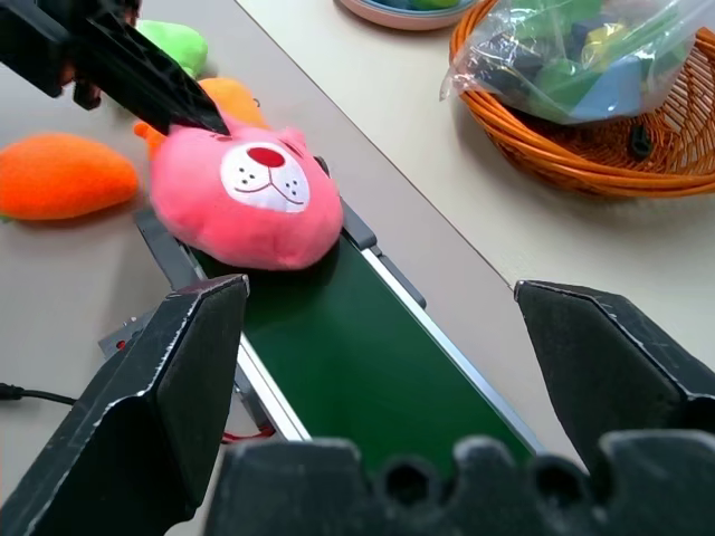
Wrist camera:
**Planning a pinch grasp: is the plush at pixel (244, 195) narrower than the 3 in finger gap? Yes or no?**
No

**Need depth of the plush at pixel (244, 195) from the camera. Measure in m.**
0.198 m

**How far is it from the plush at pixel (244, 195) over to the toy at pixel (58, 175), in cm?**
17.5 cm

